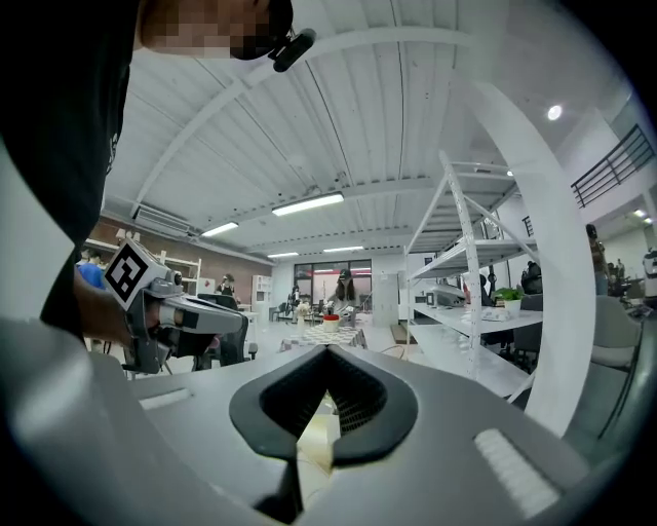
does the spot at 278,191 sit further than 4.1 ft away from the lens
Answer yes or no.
Yes
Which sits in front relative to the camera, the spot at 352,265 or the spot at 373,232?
The spot at 373,232
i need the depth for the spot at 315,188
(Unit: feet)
6.3 ft
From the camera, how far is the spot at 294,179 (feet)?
7.1 ft
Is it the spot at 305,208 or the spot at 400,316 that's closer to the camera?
The spot at 305,208
